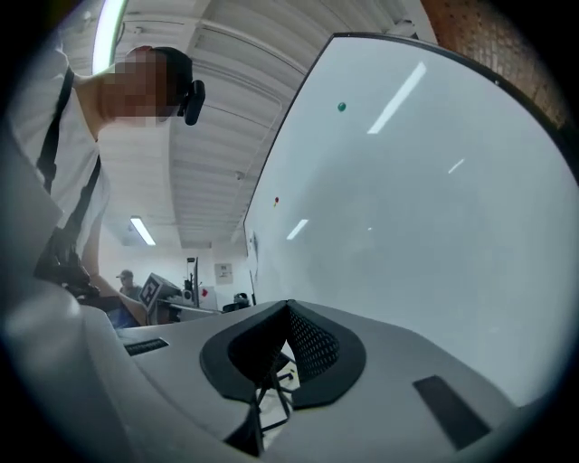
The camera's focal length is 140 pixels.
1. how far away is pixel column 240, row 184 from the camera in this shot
2.36 metres.
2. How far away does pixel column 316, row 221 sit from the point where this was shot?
0.34 metres.
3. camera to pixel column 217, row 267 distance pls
3.82 metres.
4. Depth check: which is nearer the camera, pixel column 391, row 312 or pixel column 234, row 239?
Pixel column 391, row 312.
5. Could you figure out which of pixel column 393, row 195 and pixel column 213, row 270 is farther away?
Pixel column 213, row 270.
